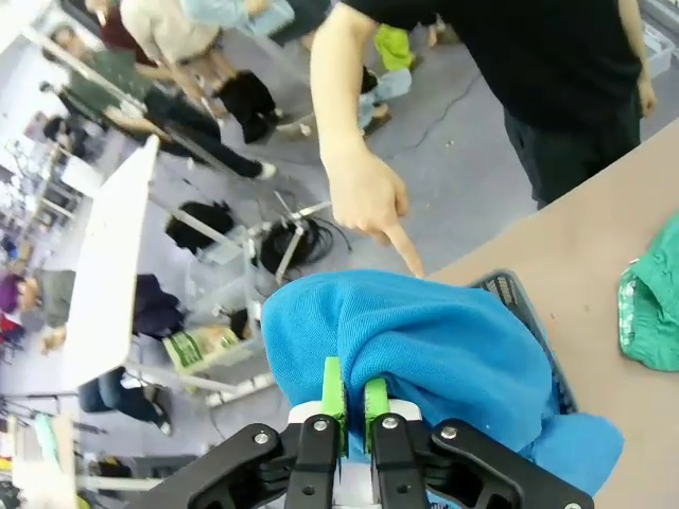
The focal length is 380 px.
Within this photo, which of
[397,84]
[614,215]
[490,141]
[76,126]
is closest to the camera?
[614,215]

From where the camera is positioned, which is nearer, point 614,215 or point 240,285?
point 614,215

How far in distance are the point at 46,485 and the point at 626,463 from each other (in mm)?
2108

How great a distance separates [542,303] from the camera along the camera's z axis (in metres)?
0.54

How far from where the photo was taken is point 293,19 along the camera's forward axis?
56.53 inches

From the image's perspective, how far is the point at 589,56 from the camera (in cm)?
49.3

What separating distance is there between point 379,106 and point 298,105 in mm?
730

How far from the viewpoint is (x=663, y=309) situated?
1.324 feet

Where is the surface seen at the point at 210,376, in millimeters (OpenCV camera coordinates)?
(-750, 687, 2076)

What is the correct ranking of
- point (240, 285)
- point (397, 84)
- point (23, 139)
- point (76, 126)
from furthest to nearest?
point (76, 126), point (23, 139), point (397, 84), point (240, 285)

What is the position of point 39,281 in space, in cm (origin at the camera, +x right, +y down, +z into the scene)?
(-176.2, 13.7, 177.1)

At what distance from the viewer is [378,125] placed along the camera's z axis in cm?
214.5

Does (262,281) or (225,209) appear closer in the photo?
(262,281)

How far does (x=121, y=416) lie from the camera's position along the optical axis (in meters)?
2.45

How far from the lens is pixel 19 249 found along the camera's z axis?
4497 mm

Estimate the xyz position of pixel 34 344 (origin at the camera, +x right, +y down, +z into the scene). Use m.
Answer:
(-4.303, 1.211, 4.104)

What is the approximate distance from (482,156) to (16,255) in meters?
6.34

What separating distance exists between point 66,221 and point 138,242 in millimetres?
5194

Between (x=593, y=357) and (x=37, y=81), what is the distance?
7407 millimetres

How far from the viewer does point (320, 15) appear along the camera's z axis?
1467 millimetres

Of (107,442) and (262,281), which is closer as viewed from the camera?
(262,281)

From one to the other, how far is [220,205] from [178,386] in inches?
47.56

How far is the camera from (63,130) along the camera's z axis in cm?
511.7
